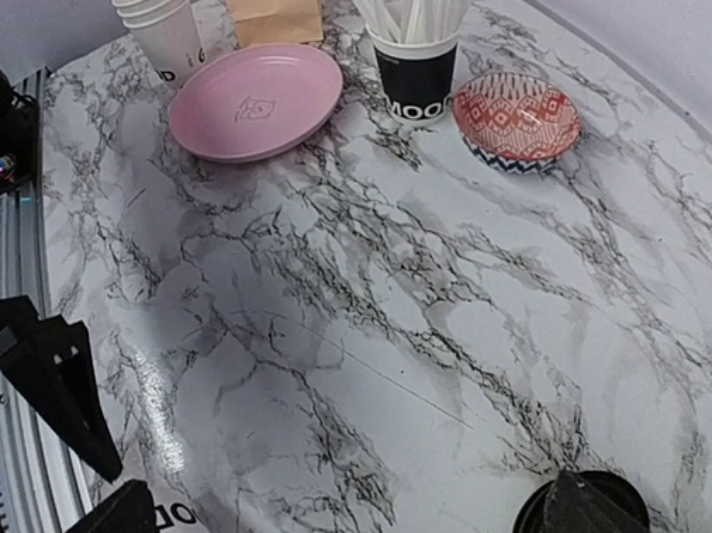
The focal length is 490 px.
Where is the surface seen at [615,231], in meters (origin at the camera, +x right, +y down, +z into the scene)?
(0.233, -0.031, 0.393)

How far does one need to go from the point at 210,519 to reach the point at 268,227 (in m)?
0.255

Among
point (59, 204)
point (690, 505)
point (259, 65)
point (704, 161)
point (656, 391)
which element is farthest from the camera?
point (259, 65)

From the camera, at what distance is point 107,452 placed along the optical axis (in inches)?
7.85

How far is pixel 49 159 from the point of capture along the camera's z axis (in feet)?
1.782

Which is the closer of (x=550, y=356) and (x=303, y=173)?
(x=550, y=356)

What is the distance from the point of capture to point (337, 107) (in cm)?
51.2

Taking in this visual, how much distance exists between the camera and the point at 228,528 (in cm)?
30.2

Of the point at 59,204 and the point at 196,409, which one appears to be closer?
the point at 196,409

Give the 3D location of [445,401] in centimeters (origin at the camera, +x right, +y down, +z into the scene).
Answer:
(6.4, 9.7, 33.7)

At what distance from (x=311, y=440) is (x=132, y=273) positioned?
0.235 metres

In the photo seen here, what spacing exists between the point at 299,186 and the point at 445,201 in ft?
0.455

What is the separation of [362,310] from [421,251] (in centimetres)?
7.2

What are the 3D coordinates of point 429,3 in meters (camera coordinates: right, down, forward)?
(0.061, -0.213, 0.351)

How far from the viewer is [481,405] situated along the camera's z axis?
0.332 m

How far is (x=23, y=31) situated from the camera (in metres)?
0.628

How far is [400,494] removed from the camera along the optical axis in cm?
30.6

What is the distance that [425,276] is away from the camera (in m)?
0.392

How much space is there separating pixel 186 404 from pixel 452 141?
34.5 centimetres

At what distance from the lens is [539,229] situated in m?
0.402

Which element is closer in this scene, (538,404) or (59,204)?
(538,404)

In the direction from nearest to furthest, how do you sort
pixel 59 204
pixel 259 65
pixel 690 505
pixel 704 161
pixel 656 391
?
pixel 690 505
pixel 656 391
pixel 704 161
pixel 59 204
pixel 259 65

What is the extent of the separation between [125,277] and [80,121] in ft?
0.998
